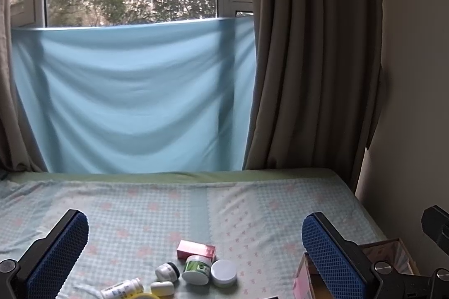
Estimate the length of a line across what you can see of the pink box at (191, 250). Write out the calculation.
Actual span ~ 10.7 cm
Edge pixels: (176, 249), (215, 252)
Apparent span = sqrt((215 - 176)**2 + (252 - 249)**2) = 39 px
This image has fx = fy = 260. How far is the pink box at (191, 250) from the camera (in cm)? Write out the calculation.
Depth = focal length * actual span / apparent span = 260 * 10.7 / 39 = 71.3 cm
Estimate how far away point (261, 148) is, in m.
1.078
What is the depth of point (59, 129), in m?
1.214
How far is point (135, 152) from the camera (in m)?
1.273
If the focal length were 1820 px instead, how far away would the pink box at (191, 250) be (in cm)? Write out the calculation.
Depth = focal length * actual span / apparent span = 1820 * 10.7 / 39 = 499.3 cm
